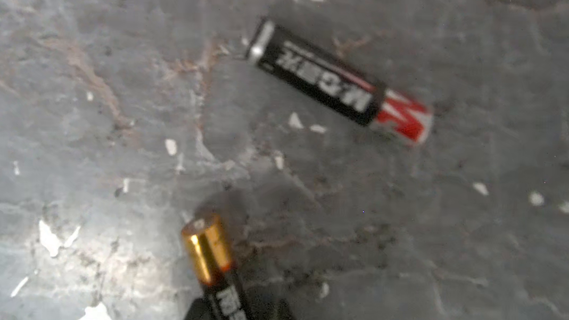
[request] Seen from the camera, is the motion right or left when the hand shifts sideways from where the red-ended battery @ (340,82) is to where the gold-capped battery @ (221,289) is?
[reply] left
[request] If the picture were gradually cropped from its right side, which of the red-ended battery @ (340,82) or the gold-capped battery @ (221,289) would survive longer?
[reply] the gold-capped battery
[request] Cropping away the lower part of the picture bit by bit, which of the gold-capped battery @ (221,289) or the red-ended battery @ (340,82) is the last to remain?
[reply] the red-ended battery
